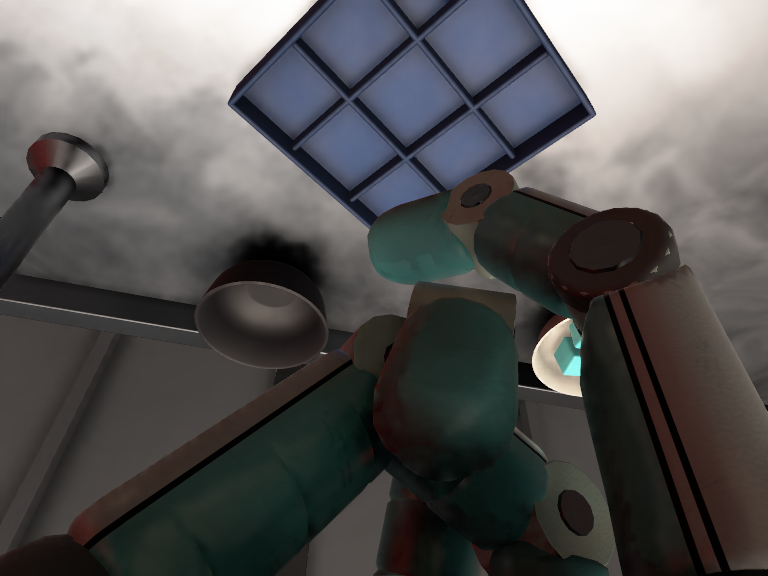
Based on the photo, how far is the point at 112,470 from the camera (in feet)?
2.727

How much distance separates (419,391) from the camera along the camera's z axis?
61 mm

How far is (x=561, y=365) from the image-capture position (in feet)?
1.366

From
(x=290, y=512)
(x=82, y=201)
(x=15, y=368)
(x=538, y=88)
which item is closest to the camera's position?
(x=290, y=512)

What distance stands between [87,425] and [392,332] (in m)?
0.945

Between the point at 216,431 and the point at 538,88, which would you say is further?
the point at 538,88

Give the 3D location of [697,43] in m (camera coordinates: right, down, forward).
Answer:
(0.157, -0.123, 0.272)

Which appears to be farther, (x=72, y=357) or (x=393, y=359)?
(x=72, y=357)

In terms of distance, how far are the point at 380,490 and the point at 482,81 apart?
77.2 centimetres

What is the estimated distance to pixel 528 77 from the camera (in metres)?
0.281

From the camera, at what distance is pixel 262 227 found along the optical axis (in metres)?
0.363

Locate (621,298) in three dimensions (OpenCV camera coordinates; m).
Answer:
(0.031, 0.001, 0.071)

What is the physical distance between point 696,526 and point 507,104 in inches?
10.72

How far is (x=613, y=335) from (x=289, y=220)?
0.308 meters

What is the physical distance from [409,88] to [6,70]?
217mm

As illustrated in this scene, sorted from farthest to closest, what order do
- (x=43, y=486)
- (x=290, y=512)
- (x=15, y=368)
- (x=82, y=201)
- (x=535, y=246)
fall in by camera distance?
1. (x=15, y=368)
2. (x=43, y=486)
3. (x=82, y=201)
4. (x=535, y=246)
5. (x=290, y=512)

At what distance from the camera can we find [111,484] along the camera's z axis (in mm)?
817

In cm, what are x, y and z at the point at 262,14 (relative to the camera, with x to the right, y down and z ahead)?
(-6.0, -13.5, 26.8)

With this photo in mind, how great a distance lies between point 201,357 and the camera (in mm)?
1007

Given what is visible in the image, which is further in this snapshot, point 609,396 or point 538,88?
point 538,88

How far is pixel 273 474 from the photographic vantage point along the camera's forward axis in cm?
6.1

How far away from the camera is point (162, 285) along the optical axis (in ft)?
1.328

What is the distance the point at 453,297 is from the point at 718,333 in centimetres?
3.4
